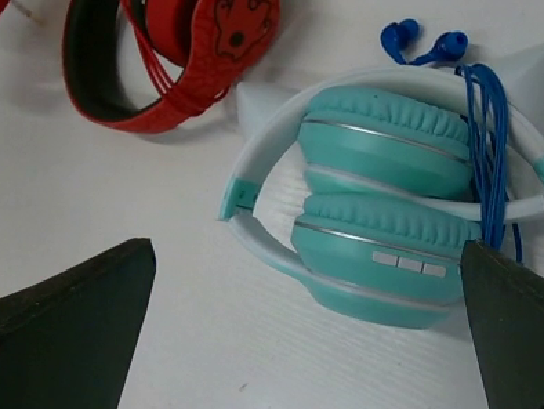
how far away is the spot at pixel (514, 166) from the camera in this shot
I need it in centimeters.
around 22.3 cm
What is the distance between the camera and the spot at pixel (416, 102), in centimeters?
around 22.3 cm
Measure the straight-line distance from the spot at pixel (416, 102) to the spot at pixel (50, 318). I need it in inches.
around 6.7 in
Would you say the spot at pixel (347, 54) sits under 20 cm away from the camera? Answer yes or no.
no
